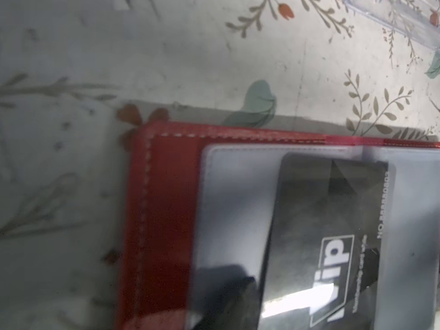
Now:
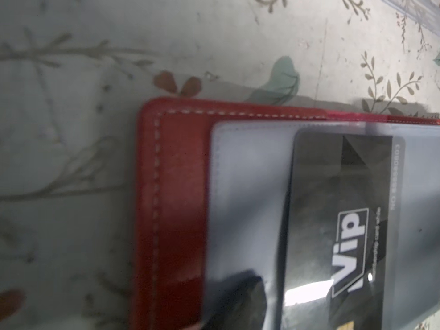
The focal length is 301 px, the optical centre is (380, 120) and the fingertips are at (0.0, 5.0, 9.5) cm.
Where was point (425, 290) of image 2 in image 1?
[416, 315]
